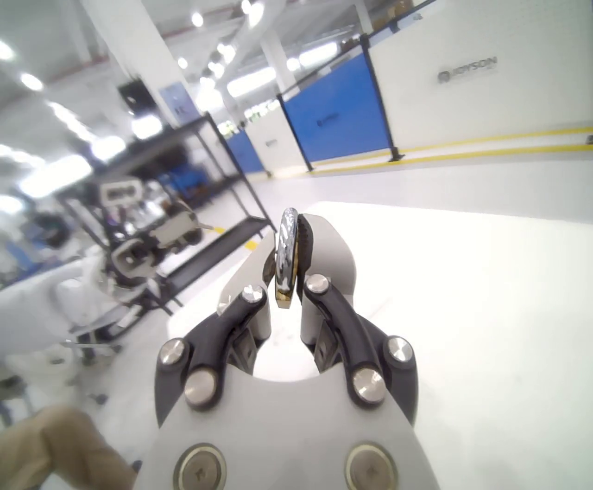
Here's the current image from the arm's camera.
(1) I'm trying to tell which is farther from the camera, point (399, 170) or point (289, 147).
Solution: point (289, 147)
(2) Is the separation between point (459, 389) and the camera under 0.11m? Return a boolean.
Solution: false
(3) What's the depth of point (322, 44) in this frame?
Solution: 4.33m
(4) How far back from the lens is point (228, 23)?
Solution: 3.70m
(5) How much distance separates the camera from point (495, 211)?
Solution: 1.15m
(6) Could you estimate how far point (122, 24) is from the camera?
Solution: 1.81m
